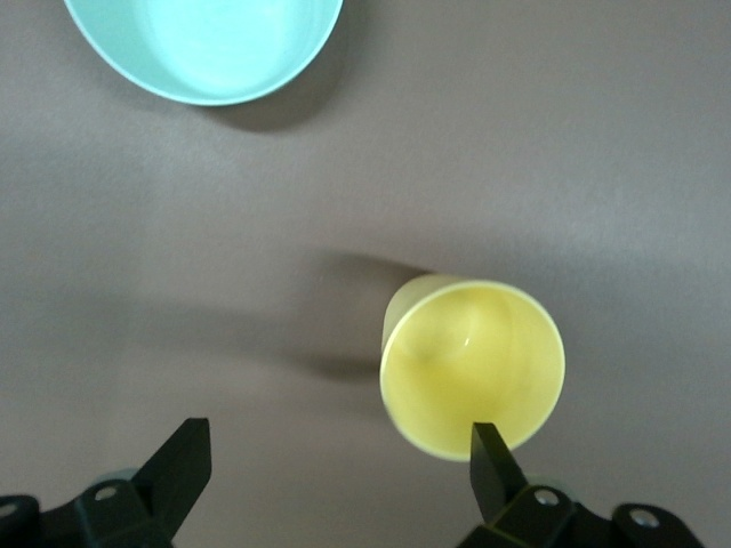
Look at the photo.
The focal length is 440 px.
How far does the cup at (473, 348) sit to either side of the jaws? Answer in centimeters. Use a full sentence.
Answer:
Compared with the fingertips, the cup at (473, 348) sits off to the side by 6.9 cm right.
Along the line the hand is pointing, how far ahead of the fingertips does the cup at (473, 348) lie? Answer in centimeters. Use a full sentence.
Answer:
The axial distance from the jaws to the cup at (473, 348) is 8.7 cm.
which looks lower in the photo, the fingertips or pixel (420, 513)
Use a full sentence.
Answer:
Pixel (420, 513) is lower in the photo.
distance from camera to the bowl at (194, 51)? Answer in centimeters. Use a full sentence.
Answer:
Along the camera's viewing axis, the bowl at (194, 51) is 22.5 cm out.
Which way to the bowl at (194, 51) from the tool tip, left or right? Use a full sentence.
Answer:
The lateral correction needed for the bowl at (194, 51) is to the left.
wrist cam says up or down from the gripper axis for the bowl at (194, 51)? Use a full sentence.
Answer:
In my own camera frame, to point at the bowl at (194, 51) I have to go up.
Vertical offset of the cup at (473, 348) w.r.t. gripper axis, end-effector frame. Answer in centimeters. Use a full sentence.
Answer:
Looking through the wrist camera, the vertical separation between the gripper's forward line and the cup at (473, 348) is 1.5 cm up.
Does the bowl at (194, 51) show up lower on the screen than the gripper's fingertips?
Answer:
No.
